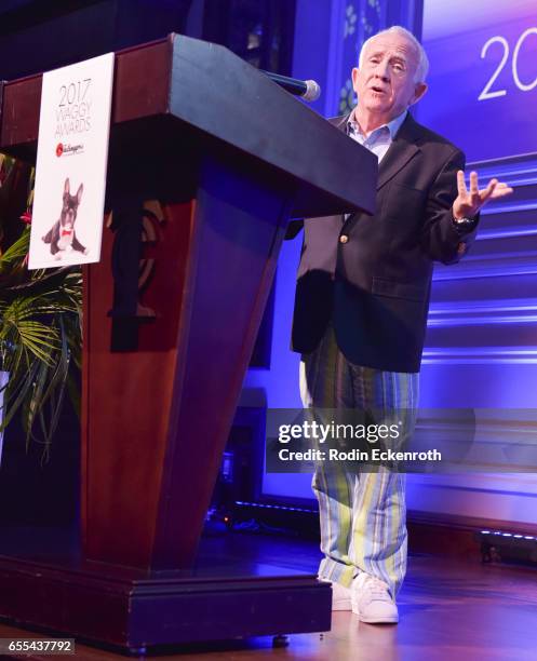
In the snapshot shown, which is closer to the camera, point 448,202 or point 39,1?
point 448,202

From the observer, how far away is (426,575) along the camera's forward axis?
8.92 feet

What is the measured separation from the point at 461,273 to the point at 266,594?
198 centimetres

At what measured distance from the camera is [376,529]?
193 cm

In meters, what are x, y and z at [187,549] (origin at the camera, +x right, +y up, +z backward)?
(-0.12, -0.32, -1.37)

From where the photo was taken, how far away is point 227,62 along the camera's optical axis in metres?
1.25

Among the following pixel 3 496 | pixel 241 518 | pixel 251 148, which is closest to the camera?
pixel 251 148

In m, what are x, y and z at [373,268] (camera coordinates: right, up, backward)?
(0.22, 0.13, -1.95)

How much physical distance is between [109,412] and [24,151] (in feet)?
1.40

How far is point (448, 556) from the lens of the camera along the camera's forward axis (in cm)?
316

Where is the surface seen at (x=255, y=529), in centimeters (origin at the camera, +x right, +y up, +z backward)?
(-5, -77, -367)

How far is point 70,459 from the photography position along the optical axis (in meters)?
2.72

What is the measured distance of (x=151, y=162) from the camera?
4.47ft

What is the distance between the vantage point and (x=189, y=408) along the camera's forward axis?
1338 millimetres

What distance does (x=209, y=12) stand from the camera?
13.5 feet

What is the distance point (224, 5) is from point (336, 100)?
85cm

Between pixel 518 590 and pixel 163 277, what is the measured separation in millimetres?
1611

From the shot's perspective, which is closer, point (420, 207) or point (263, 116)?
point (263, 116)

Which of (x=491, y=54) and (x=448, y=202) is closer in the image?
(x=448, y=202)

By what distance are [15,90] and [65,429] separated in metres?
1.46

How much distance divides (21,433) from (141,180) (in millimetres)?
1444

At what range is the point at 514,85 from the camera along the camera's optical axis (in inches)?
118

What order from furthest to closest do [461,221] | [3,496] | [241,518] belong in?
1. [241,518]
2. [3,496]
3. [461,221]
